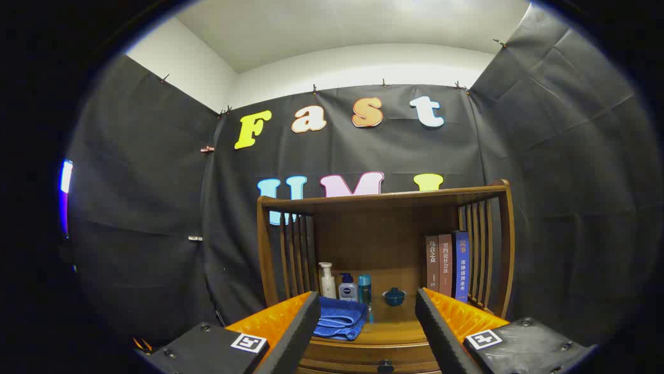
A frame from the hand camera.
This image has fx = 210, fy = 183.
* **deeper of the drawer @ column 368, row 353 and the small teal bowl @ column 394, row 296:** the small teal bowl
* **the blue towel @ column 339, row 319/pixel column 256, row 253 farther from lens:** pixel column 256, row 253
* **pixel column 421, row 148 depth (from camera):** 1.144m
